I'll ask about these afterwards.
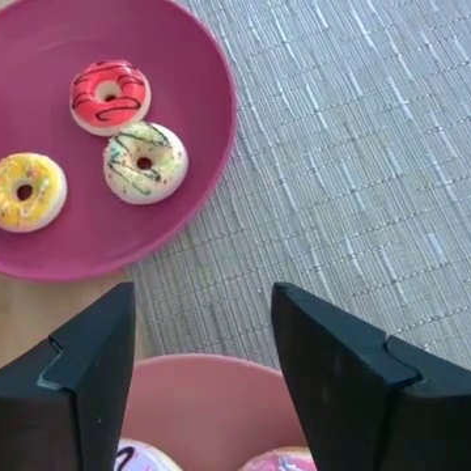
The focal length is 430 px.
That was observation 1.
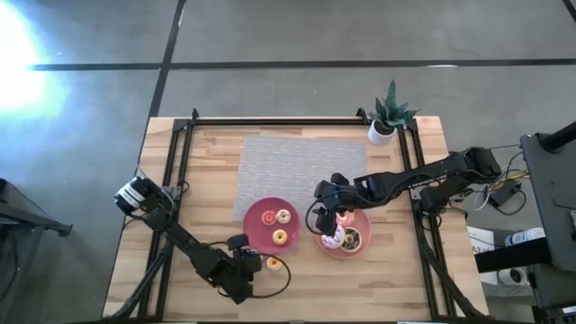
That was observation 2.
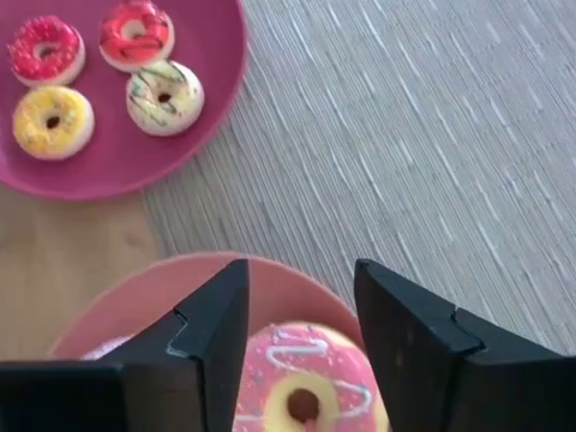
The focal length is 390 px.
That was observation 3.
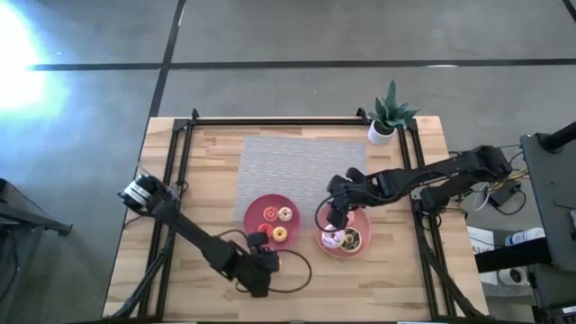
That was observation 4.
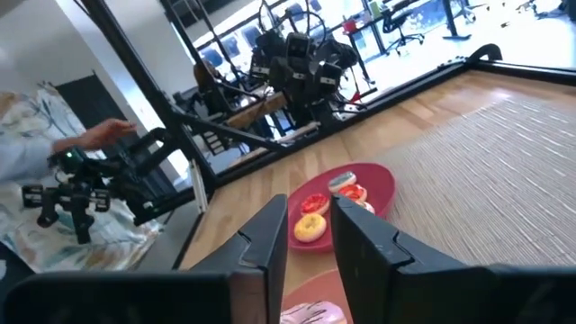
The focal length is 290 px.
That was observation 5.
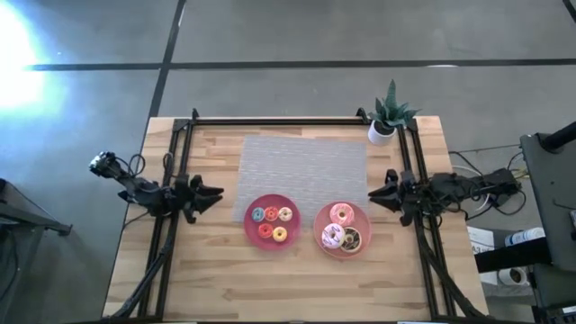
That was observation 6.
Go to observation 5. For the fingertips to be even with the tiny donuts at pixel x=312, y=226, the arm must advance 0.268 m.
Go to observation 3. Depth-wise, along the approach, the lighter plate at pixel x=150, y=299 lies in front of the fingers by 0.090 m.
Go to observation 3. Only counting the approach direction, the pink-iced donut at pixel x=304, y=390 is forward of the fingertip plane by 0.059 m.
